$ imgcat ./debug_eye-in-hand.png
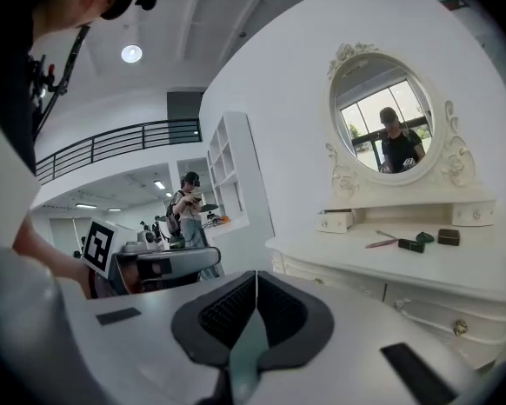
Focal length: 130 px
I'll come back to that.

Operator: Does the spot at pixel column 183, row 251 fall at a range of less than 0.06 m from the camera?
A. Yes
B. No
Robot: B
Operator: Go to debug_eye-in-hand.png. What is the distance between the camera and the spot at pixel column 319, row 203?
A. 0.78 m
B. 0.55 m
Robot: A
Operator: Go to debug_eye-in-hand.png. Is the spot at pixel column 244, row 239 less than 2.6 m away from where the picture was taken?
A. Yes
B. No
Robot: A
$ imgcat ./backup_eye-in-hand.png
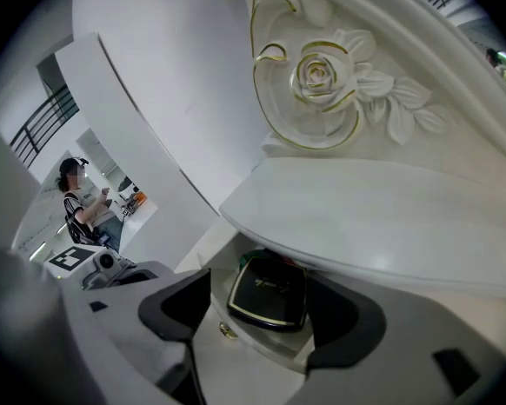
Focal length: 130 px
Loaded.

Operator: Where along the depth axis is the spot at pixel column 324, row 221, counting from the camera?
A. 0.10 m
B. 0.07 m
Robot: A
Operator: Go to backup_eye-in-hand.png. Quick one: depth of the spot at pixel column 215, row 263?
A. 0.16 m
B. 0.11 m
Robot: A
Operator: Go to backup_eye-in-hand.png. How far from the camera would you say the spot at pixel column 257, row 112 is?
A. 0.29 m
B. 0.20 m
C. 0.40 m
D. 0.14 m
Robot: B
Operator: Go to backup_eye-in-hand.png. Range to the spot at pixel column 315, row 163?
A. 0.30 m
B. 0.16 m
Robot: B
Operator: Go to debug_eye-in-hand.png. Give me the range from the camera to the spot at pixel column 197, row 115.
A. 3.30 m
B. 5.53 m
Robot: A
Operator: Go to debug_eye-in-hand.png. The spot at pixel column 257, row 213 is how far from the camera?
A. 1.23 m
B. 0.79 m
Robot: A
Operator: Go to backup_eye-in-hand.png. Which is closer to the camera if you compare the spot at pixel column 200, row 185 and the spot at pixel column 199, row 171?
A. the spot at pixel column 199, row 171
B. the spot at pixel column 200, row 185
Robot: A
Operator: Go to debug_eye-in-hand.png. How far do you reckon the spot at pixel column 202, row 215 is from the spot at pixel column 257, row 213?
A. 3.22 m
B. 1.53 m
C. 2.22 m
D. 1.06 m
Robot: B
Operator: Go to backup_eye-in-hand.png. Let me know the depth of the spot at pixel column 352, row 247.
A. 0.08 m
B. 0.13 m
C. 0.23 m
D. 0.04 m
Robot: A
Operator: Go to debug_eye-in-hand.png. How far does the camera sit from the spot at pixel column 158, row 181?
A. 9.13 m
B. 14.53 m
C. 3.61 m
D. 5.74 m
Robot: C
